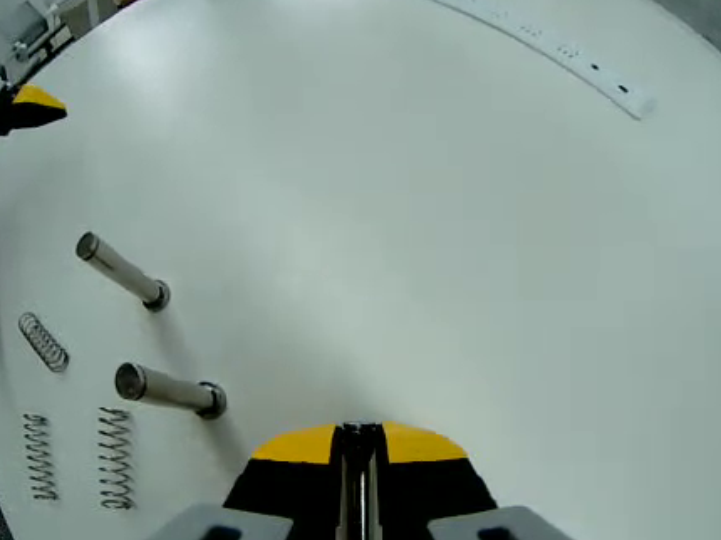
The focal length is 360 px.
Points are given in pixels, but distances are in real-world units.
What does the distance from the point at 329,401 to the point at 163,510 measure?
0.101 m

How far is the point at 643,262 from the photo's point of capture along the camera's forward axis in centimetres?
15.5

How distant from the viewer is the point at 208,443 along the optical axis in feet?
0.437

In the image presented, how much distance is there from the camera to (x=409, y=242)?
0.553 feet

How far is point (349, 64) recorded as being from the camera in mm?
234

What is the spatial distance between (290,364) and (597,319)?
0.482 feet

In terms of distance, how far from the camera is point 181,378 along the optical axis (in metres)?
0.146

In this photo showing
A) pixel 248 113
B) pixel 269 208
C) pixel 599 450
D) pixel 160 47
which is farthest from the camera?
pixel 160 47

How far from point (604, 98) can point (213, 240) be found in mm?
306

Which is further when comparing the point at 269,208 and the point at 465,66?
the point at 465,66

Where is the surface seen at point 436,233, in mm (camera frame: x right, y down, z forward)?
(37, -17, 169)

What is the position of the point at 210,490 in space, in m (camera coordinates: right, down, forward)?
(-0.066, 0.097, 0.124)

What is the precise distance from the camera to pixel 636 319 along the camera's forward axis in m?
0.142

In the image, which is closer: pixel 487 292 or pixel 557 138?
pixel 487 292

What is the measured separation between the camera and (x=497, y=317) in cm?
15.0

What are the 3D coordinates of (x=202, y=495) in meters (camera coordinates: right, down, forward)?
(-0.070, 0.101, 0.123)

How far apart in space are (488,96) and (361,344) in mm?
186

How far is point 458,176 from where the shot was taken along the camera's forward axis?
0.183 metres

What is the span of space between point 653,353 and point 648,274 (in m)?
0.046

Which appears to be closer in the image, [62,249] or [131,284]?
[131,284]

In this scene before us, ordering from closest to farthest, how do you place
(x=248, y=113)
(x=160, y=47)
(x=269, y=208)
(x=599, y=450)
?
(x=599, y=450) → (x=269, y=208) → (x=248, y=113) → (x=160, y=47)

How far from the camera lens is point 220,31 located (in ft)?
0.937

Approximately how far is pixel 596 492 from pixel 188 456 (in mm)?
185
